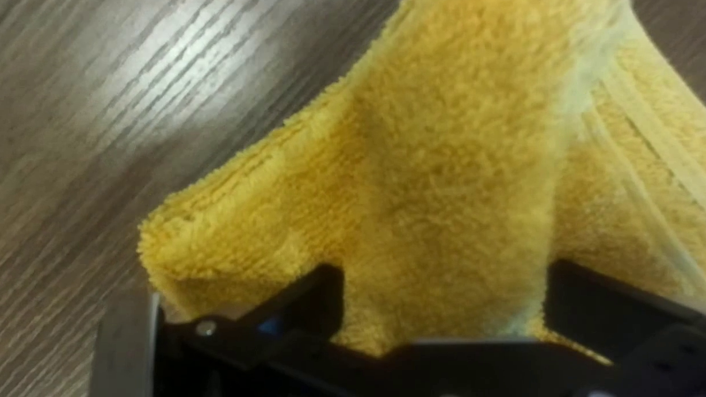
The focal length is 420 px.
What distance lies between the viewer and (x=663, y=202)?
0.123m

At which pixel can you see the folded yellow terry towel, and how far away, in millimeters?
(460, 142), 121 millimeters

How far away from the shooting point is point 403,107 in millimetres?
123

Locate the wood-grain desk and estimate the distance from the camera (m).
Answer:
(57, 136), 0.129 m

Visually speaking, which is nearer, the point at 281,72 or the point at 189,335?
the point at 189,335

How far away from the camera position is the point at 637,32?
0.118 meters

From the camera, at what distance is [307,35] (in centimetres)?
12.3

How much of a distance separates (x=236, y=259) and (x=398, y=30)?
0.273 feet

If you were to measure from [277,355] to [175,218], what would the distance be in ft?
0.208

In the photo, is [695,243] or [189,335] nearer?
[189,335]

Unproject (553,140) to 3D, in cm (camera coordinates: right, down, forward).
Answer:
(5.8, -1.7, 12.2)

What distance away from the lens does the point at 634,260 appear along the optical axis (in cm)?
12.9

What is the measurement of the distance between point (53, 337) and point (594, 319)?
0.557 ft

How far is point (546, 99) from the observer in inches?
4.63

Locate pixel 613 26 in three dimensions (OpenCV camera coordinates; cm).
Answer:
(7.1, -4.7, 11.5)

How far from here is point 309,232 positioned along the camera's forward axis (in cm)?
13.4

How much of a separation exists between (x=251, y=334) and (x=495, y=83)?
0.091 m

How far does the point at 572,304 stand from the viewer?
0.122 meters
